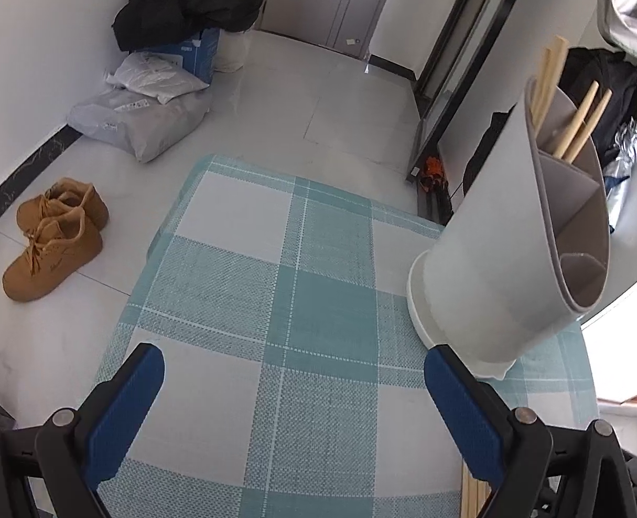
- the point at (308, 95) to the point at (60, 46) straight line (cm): 107.7
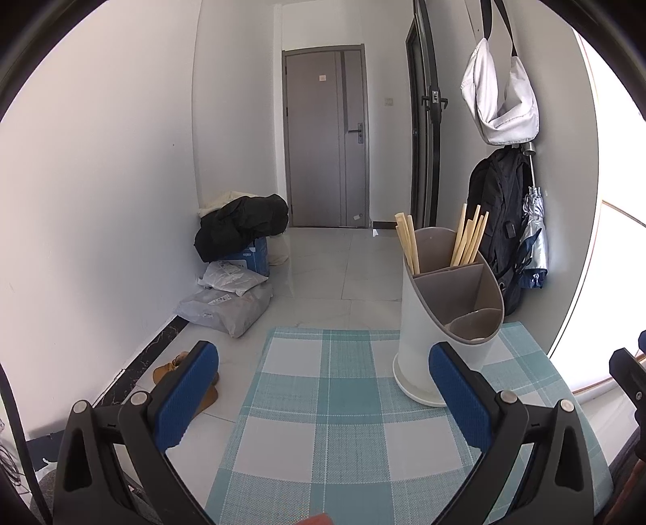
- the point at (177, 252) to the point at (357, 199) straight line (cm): 187.2
